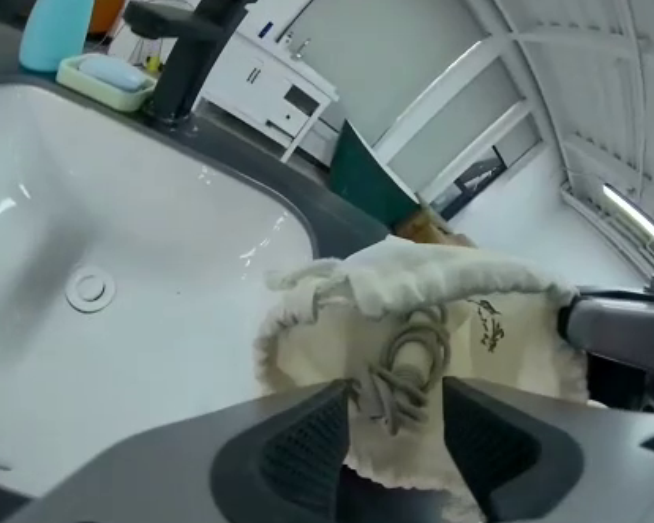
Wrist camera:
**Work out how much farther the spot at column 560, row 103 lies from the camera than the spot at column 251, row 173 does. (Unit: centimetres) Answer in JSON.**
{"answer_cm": 146}

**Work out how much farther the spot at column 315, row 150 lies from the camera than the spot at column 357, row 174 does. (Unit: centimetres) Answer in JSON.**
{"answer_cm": 39}

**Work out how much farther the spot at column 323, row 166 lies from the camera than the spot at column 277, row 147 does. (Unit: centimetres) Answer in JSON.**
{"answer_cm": 37}

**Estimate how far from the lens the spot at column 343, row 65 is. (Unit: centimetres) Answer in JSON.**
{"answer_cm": 207}

